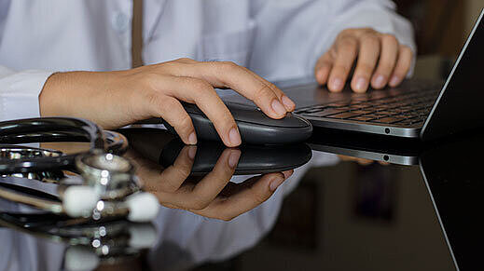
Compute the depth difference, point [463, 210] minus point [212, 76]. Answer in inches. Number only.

-6.0

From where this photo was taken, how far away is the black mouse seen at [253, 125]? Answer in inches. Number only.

22.2

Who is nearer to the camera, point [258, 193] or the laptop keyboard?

point [258, 193]

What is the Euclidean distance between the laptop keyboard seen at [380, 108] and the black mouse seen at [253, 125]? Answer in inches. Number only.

5.6

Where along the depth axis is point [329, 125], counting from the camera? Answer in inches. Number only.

24.2

